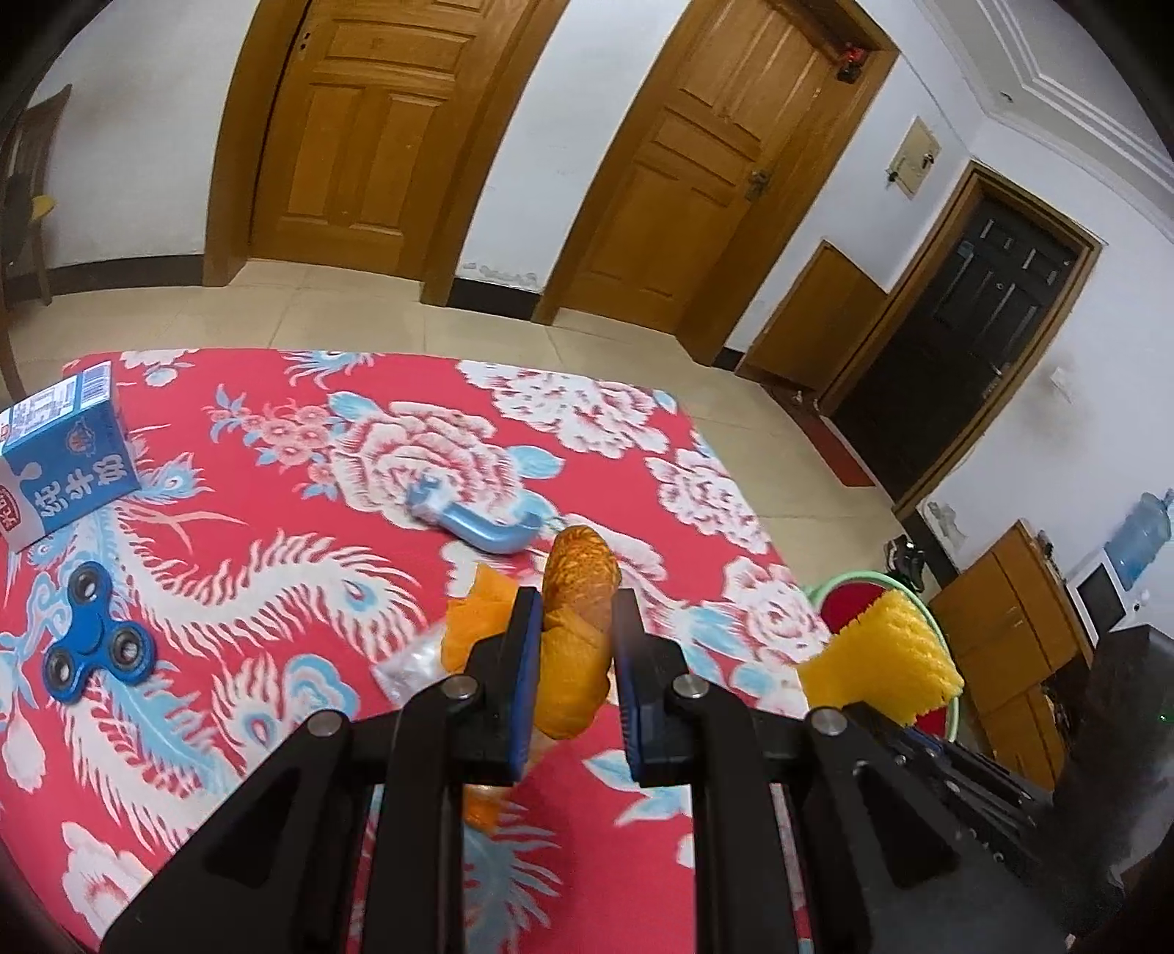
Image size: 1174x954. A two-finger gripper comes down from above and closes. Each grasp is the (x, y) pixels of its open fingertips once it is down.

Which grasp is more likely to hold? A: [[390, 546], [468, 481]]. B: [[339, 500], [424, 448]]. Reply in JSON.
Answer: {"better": "A", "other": "misses"}

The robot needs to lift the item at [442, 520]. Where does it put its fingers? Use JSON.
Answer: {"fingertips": [[395, 496], [543, 553]]}

